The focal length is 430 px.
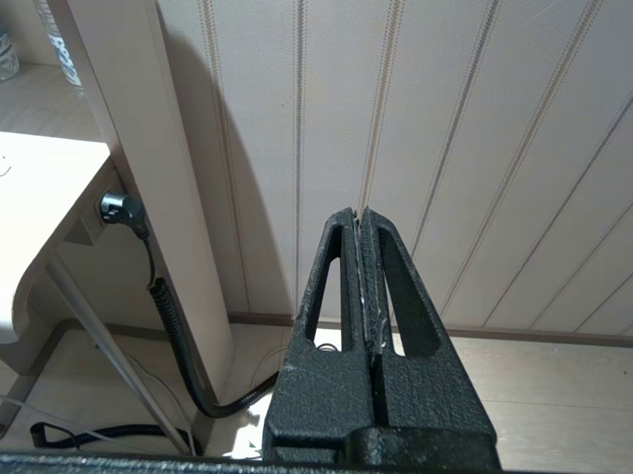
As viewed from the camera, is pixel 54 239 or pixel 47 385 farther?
pixel 47 385

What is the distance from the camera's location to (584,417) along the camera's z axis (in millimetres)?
971

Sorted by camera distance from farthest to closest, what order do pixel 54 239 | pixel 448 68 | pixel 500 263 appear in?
pixel 500 263 → pixel 448 68 → pixel 54 239

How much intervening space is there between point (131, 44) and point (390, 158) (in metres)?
0.377

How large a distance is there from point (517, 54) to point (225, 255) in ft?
2.068

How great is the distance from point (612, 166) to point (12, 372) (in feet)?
4.273

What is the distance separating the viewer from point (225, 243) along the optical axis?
0.855 meters

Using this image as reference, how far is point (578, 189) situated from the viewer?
2.120 ft

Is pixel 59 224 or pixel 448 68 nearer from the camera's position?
pixel 59 224

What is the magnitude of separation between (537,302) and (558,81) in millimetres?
528

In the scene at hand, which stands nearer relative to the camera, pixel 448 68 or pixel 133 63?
pixel 133 63

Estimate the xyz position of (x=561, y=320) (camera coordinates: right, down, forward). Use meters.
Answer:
(0.548, 0.188, 0.940)

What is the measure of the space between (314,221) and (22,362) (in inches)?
30.59

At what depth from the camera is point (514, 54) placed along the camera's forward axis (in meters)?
0.502

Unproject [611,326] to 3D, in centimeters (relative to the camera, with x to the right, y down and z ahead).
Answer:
(66.1, 20.2, 93.8)

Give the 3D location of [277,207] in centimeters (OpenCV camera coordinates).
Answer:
(-6.9, -5.3, 75.7)

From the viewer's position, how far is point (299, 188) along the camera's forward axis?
0.716m

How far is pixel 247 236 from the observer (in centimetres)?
82.8

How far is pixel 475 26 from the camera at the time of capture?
19.05 inches

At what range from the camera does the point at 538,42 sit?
1.599 feet

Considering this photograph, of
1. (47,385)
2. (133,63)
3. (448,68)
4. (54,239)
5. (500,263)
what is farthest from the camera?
(47,385)

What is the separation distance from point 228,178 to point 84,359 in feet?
2.204

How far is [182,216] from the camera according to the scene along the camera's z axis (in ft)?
2.042
